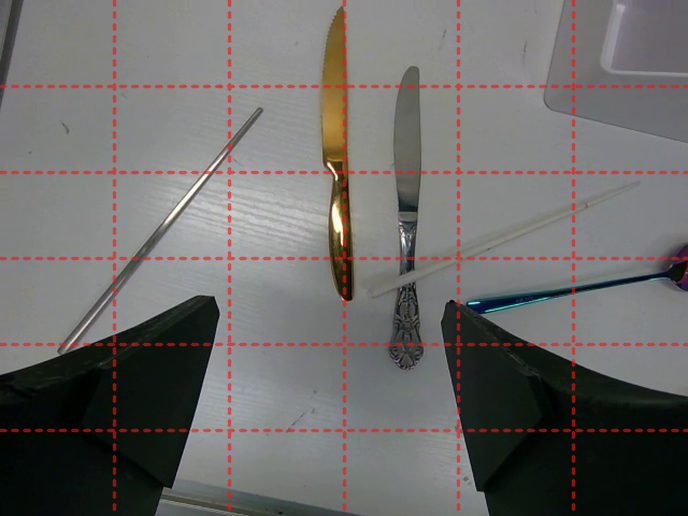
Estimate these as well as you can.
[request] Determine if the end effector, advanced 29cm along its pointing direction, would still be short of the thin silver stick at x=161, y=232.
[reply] No.
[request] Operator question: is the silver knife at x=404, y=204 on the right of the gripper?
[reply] Yes.
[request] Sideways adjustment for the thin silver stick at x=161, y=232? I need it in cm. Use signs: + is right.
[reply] -13
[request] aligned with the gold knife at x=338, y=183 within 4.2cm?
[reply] No.
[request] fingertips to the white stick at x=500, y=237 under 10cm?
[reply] No.
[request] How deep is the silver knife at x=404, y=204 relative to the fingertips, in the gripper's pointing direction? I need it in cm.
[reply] 16
